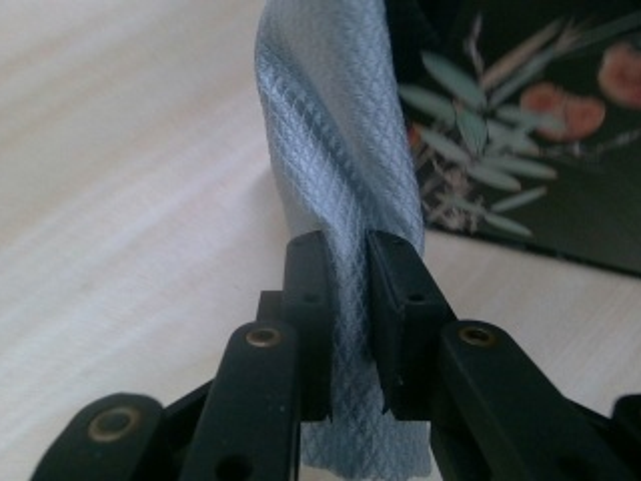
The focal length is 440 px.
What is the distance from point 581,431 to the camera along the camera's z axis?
0.051m

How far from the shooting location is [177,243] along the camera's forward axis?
0.152 metres

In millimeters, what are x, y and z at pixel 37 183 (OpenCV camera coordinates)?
(-99, -20, 147)

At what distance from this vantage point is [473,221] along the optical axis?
159 mm

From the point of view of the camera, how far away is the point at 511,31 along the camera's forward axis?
89mm

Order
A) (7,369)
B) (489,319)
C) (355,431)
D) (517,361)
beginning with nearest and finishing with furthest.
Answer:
(517,361)
(355,431)
(7,369)
(489,319)

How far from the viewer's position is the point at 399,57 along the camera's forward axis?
9.1cm

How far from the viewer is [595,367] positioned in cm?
17.0

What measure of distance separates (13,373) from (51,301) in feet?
0.082

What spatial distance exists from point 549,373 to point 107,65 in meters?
0.203

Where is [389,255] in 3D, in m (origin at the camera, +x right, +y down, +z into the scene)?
(0.014, 0.003, 0.089)

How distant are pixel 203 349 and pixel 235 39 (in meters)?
0.119

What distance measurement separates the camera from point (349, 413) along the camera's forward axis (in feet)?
0.305

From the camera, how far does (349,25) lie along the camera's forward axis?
0.084 m

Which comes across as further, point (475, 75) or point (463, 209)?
point (463, 209)

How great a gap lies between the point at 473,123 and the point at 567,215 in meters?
0.056

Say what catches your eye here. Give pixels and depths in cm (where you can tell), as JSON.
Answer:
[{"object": "cloth", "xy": [341, 131]}, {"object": "patterned tray", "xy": [581, 121], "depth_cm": 10.7}]

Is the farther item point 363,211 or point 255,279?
point 255,279
